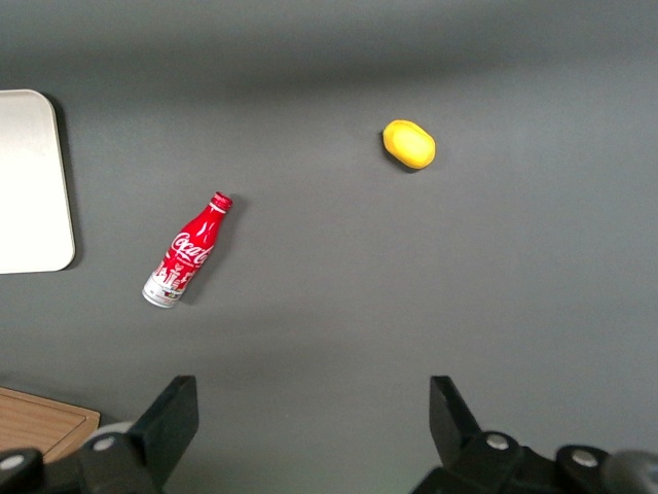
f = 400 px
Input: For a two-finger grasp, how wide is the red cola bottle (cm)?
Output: 5.4 centimetres
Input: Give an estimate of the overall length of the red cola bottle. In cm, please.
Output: 19.2 centimetres
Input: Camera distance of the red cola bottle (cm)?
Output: 56.7 centimetres
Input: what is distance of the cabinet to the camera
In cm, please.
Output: 58.8 centimetres
